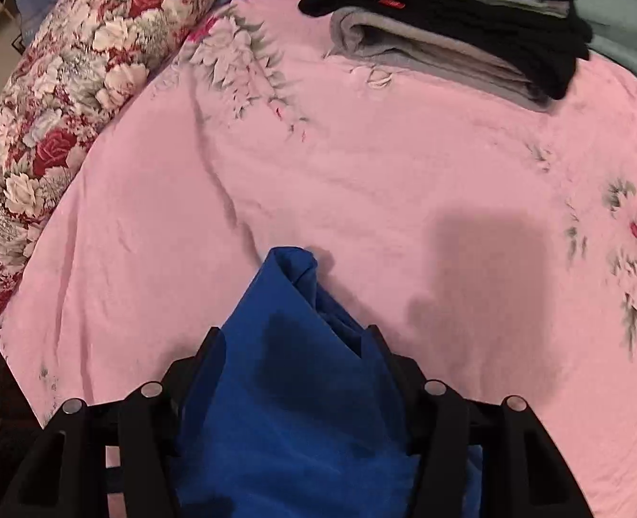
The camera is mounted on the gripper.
Compared with the point at (x=243, y=385), is the point at (x=175, y=325) farther from the camera?
yes

When you look at this photo, can you tell me which of the two, the point at (x=151, y=304) or the point at (x=257, y=316), is positioned farther away from the camera that took it?
The point at (x=151, y=304), it's more distant.

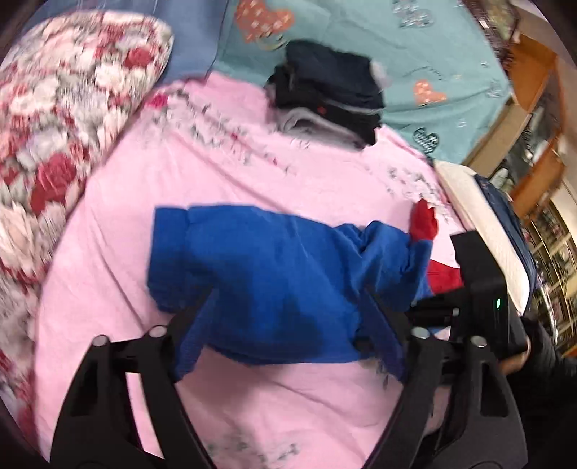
Compared with the point at (x=177, y=202), is the point at (x=169, y=270) farther from the camera?
no

When you look at this photo, can you tell me which of the two, the point at (x=419, y=317) or the point at (x=228, y=122), is positioned farther away from the camera that took it?
The point at (x=228, y=122), it's more distant.

